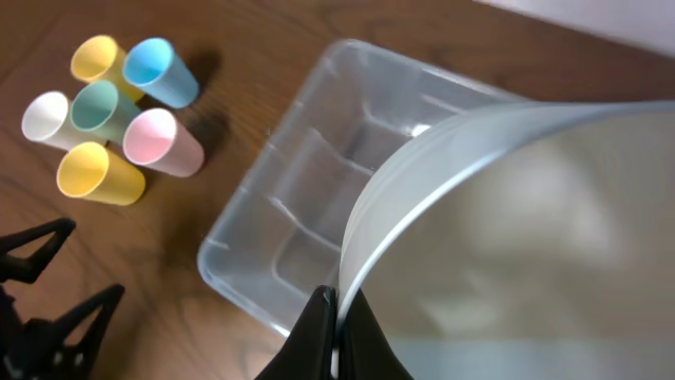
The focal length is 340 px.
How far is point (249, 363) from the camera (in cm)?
40.3
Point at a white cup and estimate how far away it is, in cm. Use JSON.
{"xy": [47, 128], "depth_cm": 48.2}
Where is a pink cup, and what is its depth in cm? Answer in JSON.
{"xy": [162, 156], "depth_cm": 41.2}
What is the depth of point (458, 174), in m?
0.073
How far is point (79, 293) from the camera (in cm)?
48.0
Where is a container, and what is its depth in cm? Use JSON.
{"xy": [375, 96], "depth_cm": 40.7}
